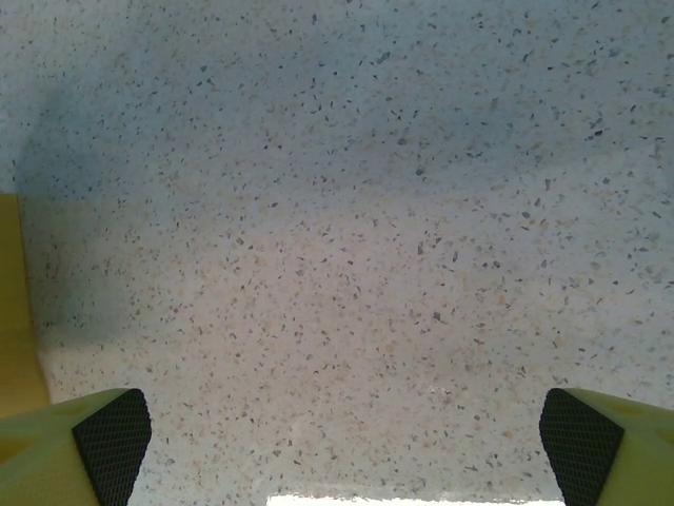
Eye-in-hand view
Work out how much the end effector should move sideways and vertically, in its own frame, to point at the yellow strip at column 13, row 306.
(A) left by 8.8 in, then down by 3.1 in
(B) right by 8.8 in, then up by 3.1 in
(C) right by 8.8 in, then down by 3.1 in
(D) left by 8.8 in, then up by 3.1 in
A
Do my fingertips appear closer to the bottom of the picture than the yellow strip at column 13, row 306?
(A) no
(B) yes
B
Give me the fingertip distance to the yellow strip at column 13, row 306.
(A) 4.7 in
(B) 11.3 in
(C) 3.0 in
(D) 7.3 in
B
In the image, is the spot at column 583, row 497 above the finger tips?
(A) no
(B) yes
A
